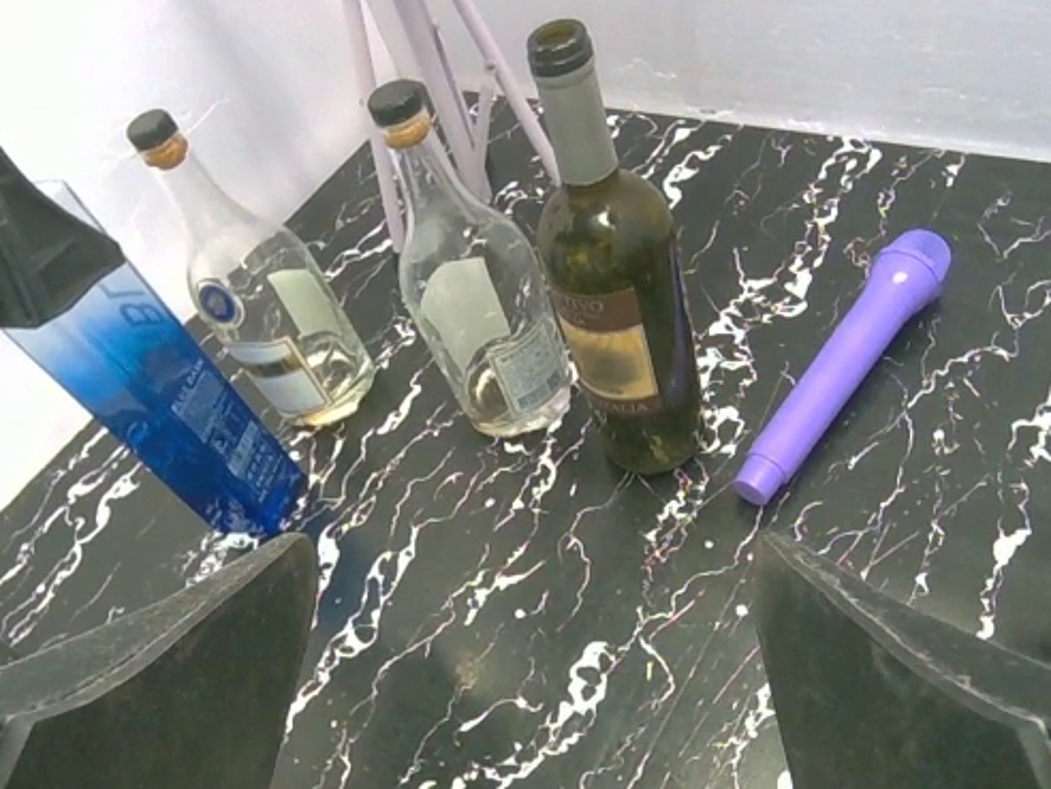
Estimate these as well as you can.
For my depth test, please say which of the wine bottle at (607, 234) and the black cap at (560, 43) is the farther object.
The wine bottle
What would you say the width of the black cap at (560, 43) is? Roughly is fine. Don't use digits.
Three centimetres
